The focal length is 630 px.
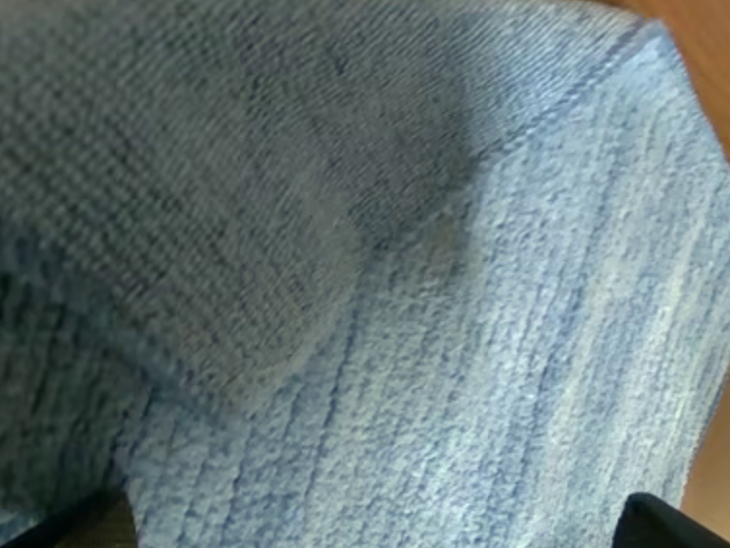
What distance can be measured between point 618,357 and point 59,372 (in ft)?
0.537

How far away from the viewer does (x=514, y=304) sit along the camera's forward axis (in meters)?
0.154

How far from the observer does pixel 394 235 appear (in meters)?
0.126

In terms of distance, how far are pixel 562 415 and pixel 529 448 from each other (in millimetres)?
16

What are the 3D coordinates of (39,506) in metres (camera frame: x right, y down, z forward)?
(-0.046, 0.033, 0.087)

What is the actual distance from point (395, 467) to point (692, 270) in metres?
0.140

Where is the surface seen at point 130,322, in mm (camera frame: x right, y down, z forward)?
(-34, 7, 90)

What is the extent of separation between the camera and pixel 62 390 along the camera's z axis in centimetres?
8.7

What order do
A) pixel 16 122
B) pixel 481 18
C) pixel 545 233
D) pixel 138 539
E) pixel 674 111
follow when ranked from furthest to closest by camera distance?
pixel 674 111 → pixel 545 233 → pixel 481 18 → pixel 138 539 → pixel 16 122

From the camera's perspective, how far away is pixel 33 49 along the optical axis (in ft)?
0.249

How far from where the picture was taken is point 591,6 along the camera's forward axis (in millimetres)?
158

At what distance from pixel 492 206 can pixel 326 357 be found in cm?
5.3

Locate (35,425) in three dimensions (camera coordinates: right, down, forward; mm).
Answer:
(-45, 21, 85)

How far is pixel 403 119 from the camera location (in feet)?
0.401

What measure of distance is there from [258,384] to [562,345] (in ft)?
0.317

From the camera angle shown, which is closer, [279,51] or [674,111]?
[279,51]

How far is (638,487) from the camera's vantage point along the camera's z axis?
22.5 centimetres

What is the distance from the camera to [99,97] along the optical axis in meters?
0.082

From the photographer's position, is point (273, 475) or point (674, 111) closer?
point (273, 475)

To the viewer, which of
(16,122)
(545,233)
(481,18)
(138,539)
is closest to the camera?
(16,122)

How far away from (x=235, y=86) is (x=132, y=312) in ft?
0.122

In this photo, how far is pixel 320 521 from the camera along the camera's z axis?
0.406 feet

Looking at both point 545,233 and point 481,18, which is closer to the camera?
point 481,18
